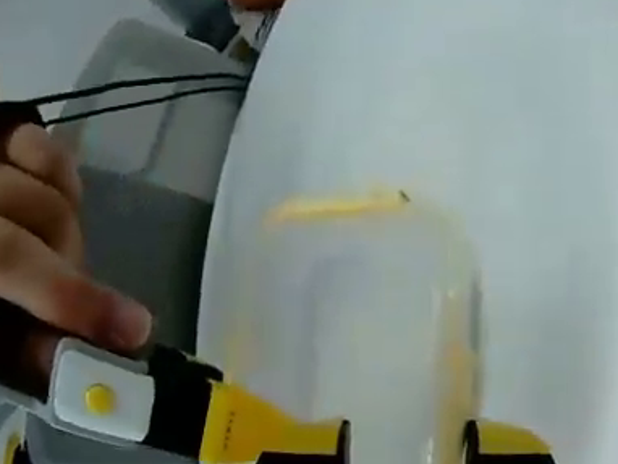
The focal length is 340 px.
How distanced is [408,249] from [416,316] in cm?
4.1

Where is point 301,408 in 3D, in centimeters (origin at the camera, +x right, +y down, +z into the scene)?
(-1.0, 12.0, 21.5)

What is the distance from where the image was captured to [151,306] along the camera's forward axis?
0.31 meters

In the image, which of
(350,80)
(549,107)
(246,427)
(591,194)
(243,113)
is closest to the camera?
(246,427)

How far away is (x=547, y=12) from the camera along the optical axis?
18.7cm

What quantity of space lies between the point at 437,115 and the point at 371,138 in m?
0.05

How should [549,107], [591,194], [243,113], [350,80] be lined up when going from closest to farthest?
[591,194], [549,107], [350,80], [243,113]

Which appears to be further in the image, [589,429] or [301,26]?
[301,26]

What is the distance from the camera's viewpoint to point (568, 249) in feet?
0.48

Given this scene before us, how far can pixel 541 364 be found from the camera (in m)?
0.14

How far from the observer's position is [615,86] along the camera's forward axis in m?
0.15

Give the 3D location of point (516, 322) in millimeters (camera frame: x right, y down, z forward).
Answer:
(109, 48, 154)

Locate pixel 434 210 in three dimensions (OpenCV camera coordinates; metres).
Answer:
(0.075, -0.014, 0.198)

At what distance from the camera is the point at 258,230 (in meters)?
0.28

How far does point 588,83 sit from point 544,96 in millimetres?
37

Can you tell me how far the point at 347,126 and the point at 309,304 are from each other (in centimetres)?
13.4

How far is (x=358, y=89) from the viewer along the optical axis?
258 millimetres

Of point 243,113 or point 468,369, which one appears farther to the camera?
point 243,113

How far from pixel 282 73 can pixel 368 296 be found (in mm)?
238

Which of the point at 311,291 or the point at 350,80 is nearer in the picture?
the point at 311,291

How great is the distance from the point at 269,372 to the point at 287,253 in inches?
3.49

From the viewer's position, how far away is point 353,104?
0.840 feet

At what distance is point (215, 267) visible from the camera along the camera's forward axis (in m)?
0.29
